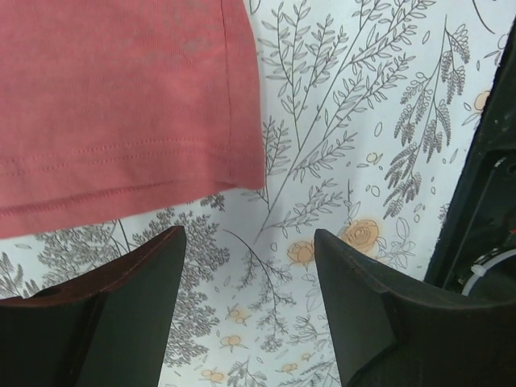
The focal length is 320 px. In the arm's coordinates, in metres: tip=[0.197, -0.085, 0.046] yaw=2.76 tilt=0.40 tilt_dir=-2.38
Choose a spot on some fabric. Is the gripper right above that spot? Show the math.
Fabric: pixel (130, 98)
Where the gripper would land: (239, 200)
Error right in the image ≈ -0.048 m
Error up in the image ≈ 0.060 m
Image right, in the arm's axes = (cos(yaw), sin(yaw)) = (cos(2.76), sin(2.76)) = (-0.928, 0.372)
Image up, in the arm's axes = (-sin(yaw), cos(yaw)) = (-0.372, -0.928)
Move = error right · image right + error up · image up = -0.048 · (-0.928, 0.372) + 0.060 · (-0.372, -0.928) = (0.022, -0.074) m
Goal = tip + move = (0.197, -0.085) + (0.022, -0.074) = (0.219, -0.159) m
Distance to move = √(0.022² + (-0.074)²) = 0.077 m
Lined up (within 0.02 m)? 0.077 ≥ 0.02, so no
